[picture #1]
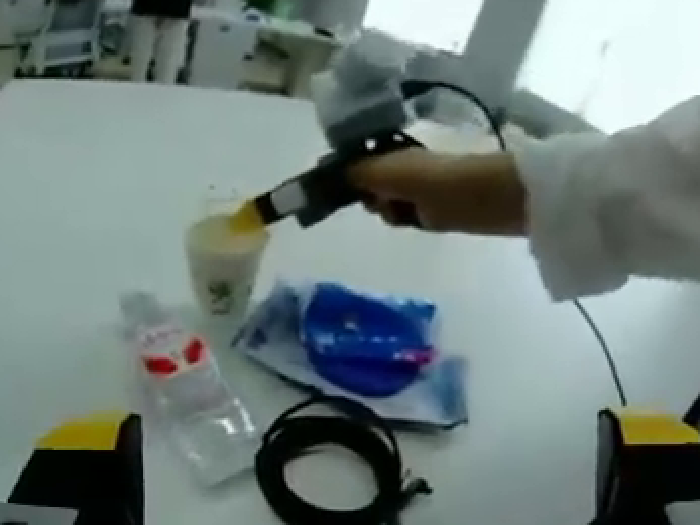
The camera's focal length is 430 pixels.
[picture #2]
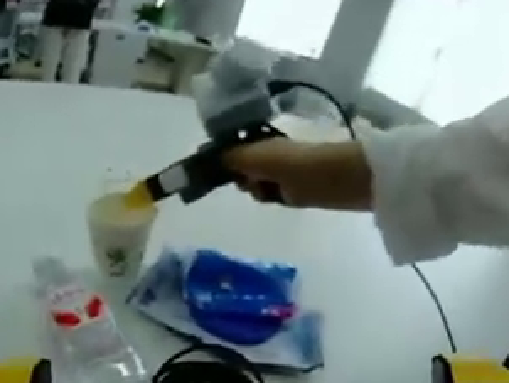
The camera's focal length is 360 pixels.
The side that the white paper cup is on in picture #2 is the left.
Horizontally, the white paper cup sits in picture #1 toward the left.
